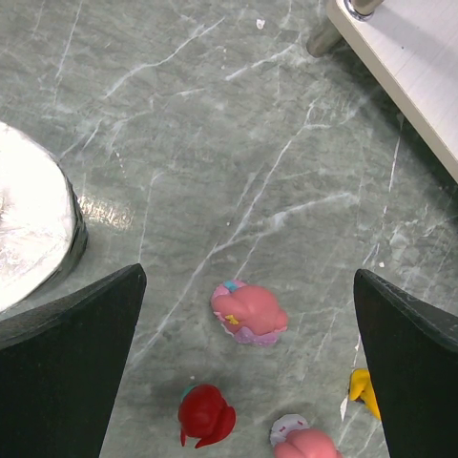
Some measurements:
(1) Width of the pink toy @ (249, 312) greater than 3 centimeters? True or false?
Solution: True.
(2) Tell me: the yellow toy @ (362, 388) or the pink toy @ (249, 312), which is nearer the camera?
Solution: The pink toy.
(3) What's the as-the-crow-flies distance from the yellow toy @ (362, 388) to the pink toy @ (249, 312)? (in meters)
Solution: 0.151 meters.
